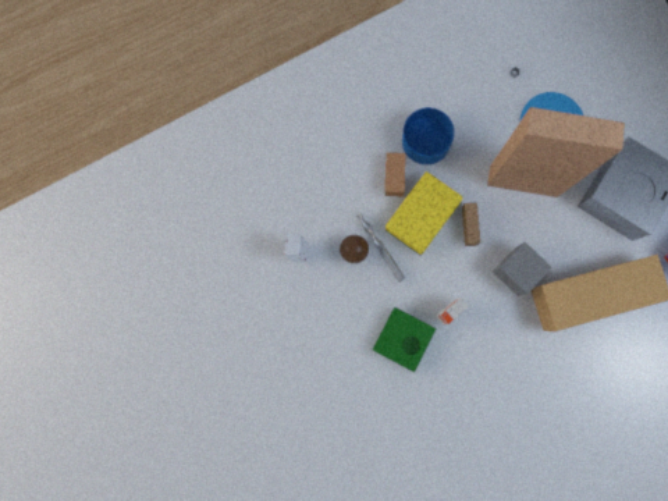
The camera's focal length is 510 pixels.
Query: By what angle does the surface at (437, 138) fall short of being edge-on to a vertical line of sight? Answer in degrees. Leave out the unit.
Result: 90
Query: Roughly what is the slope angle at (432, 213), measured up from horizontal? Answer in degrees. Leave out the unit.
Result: 0
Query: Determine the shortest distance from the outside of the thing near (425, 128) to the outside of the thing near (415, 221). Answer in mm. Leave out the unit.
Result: 18
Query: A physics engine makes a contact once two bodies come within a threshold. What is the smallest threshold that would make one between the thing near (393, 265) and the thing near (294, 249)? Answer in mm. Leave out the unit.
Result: 76
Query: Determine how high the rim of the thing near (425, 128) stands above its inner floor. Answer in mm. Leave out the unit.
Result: 33
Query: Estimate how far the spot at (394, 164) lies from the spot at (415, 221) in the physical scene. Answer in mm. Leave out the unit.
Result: 85
